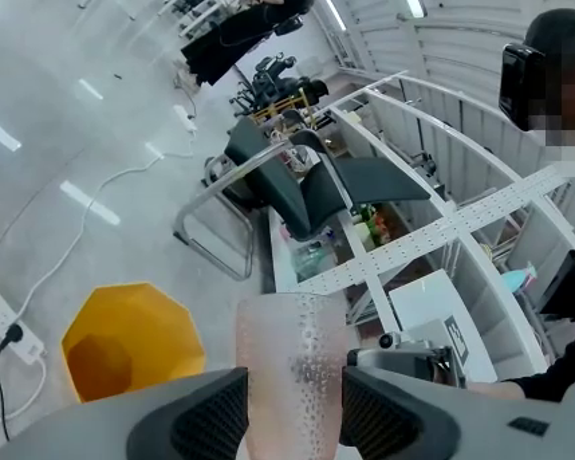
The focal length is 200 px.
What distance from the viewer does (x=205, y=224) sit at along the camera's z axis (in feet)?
3.40

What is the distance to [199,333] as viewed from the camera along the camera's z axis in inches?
25.38

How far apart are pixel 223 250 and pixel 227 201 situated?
392 millimetres

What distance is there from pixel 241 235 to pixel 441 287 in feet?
3.67

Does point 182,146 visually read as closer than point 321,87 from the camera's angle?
Yes

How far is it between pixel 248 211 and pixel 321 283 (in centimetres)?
86.9

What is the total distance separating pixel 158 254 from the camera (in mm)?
687

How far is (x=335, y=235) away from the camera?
4.234ft

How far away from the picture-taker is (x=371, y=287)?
77.5cm

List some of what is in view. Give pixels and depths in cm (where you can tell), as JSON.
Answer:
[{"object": "cup", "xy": [292, 385]}, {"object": "bin", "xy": [128, 345]}, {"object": "office chair", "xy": [308, 189], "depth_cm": 114.2}]

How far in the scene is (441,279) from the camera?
662 millimetres

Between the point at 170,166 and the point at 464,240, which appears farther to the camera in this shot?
the point at 170,166

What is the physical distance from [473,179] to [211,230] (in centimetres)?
165.3

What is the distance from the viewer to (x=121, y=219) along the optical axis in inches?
24.35

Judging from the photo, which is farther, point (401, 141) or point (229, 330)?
point (401, 141)

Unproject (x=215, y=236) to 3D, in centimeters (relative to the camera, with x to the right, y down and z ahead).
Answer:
(-38.1, 2.8, 105.2)

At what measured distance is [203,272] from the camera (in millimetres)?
836

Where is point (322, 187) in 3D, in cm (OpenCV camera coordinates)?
(17.5, -22.1, 104.0)
